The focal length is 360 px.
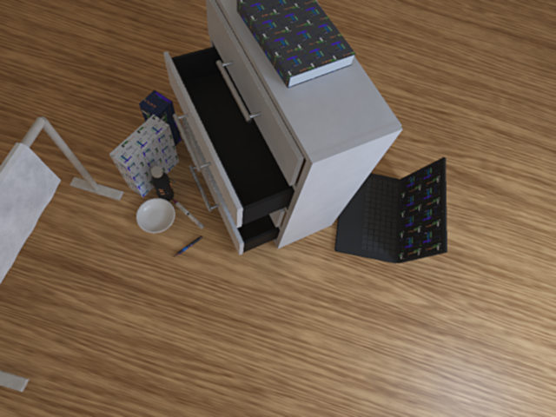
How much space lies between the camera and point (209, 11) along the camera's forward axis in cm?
81.6

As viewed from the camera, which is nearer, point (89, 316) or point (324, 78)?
point (324, 78)

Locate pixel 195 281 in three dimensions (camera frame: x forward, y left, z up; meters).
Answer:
(1.069, 0.242, -0.214)

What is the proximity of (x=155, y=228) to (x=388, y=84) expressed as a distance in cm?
104.4

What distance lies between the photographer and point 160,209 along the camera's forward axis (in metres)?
1.14

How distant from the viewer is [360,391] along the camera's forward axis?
3.302 feet

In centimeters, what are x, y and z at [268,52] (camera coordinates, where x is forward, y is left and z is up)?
(70.1, 1.8, 30.2)

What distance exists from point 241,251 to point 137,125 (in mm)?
584

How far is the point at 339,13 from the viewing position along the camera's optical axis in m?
1.57

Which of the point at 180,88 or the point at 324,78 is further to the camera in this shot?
the point at 180,88

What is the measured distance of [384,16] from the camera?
5.232 ft

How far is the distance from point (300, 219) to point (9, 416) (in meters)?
0.87

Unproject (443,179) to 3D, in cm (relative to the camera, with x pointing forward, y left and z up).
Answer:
(108.3, -49.5, 8.7)

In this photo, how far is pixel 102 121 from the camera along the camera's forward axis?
123.5 cm

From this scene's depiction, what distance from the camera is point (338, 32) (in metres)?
0.72

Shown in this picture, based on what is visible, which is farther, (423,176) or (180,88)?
(423,176)

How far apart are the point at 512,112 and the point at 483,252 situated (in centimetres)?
64.6

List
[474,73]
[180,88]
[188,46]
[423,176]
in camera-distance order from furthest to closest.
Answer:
[474,73], [188,46], [423,176], [180,88]

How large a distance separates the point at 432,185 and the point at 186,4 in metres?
1.20

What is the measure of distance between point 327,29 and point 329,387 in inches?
35.26

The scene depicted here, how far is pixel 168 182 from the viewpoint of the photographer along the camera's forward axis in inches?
41.80

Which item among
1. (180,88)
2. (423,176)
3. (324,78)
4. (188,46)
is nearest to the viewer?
(324,78)

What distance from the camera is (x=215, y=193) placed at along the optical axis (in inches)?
42.04
